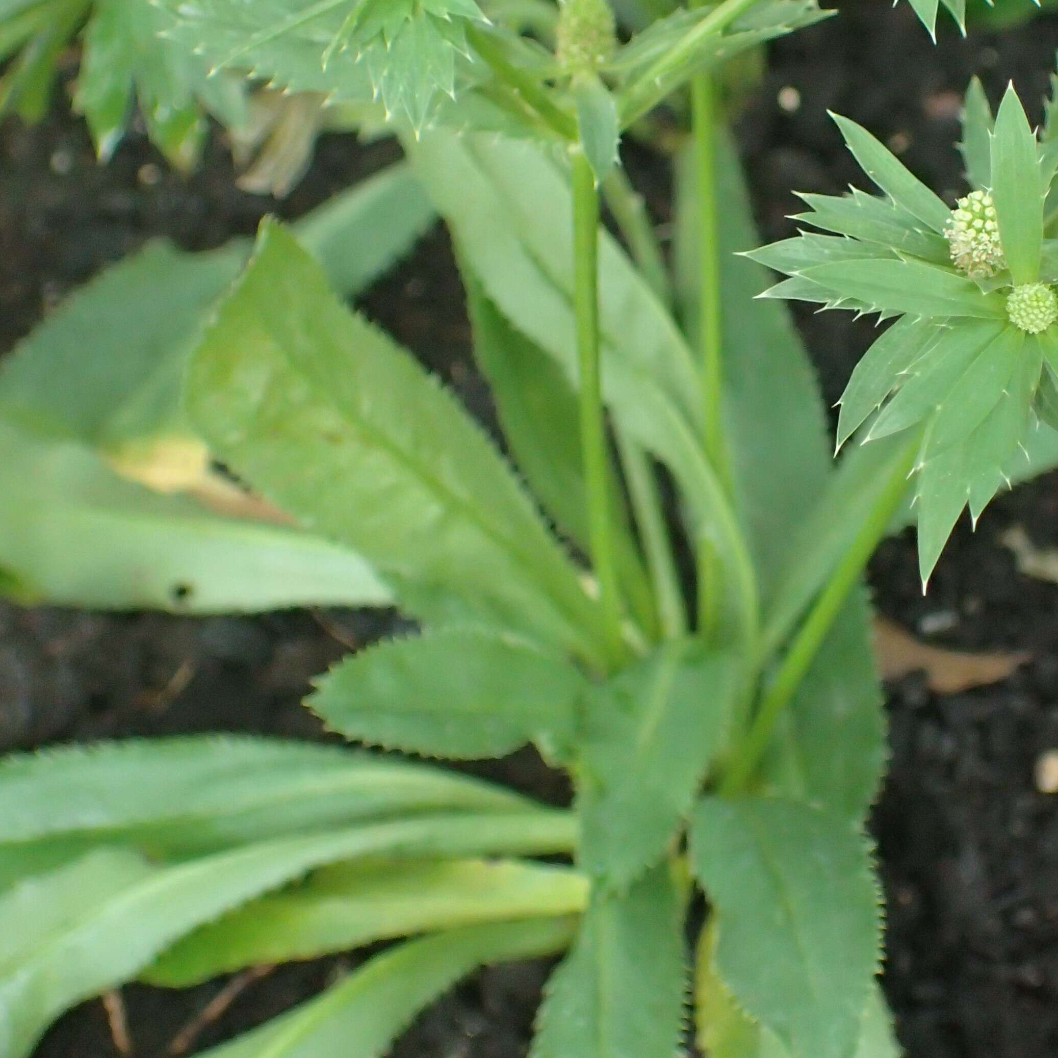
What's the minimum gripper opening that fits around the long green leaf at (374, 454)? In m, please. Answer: 0.027 m
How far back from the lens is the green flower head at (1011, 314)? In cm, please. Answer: 27.0 cm
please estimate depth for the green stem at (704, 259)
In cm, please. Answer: 33.7 cm
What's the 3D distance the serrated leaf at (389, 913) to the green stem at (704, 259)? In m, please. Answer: 0.111 m
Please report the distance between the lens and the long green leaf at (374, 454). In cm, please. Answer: 37.1 cm
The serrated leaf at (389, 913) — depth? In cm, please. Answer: 37.7 cm
